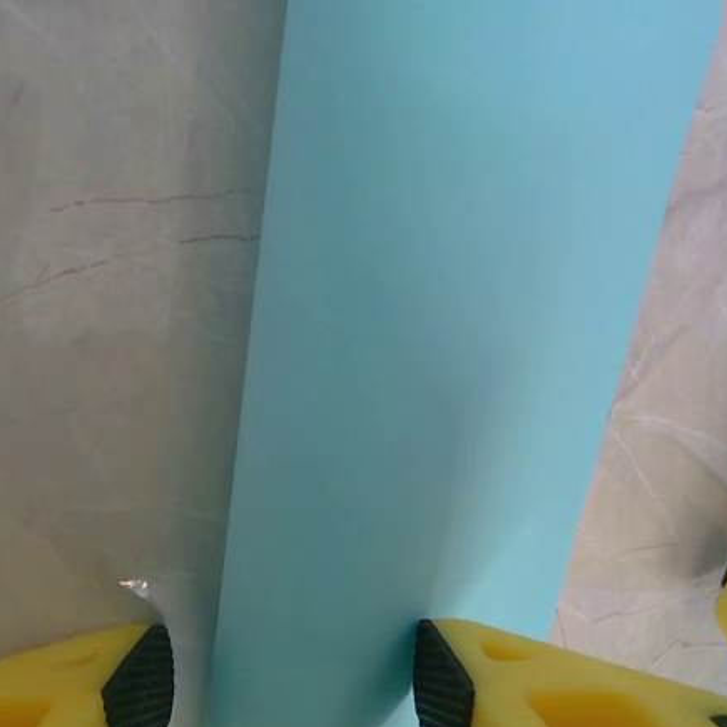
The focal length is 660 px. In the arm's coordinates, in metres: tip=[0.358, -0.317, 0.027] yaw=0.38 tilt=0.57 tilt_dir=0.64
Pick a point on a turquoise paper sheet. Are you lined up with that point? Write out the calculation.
Turquoise paper sheet: at (475, 151)
Where the gripper would land: (270, 634)
Offset right in the picture ≈ 0.032 m
Offset up in the picture ≈ 0.068 m
Picture right, in the arm's axes = (cos(yaw), sin(yaw)) = (cos(0.38), sin(0.38)) = (0.929, 0.371)
Picture up, in the arm's axes = (-sin(yaw), cos(yaw)) = (-0.371, 0.929)
Move = offset right * picture right + offset up * picture up = 0.032 * (0.929, 0.371) + 0.068 * (-0.371, 0.929) = (0.005, 0.075) m
New position = tip + move = (0.358, -0.317) + (0.005, 0.075) = (0.363, -0.242) m
Distance to move = sqrt(0.005^2 + 0.075^2) = 0.075 m
Lined up (within 0.02 m)? 0.075 >= 0.02, so no
